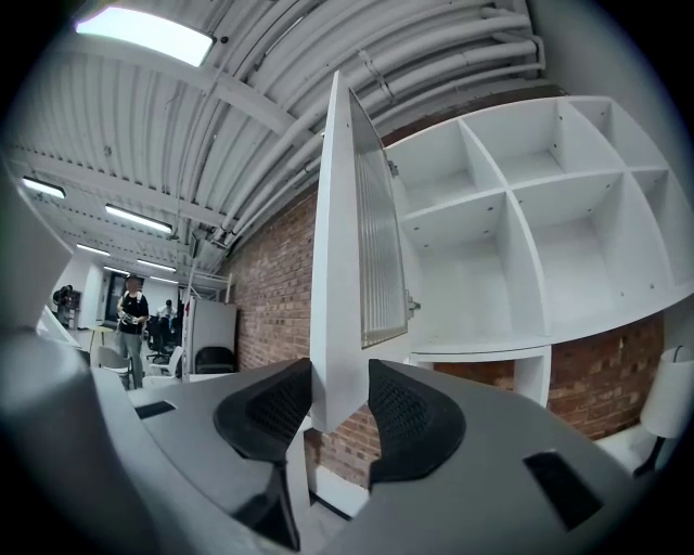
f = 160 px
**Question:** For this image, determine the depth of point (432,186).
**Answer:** about 22.9 in

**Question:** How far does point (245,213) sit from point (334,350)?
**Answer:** about 80.9 in

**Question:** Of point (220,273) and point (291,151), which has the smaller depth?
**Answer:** point (291,151)

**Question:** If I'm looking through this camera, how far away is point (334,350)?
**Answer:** about 4.1 in

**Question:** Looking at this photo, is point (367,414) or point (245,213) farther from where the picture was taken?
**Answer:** point (245,213)

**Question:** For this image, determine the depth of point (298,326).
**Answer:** about 40.5 in

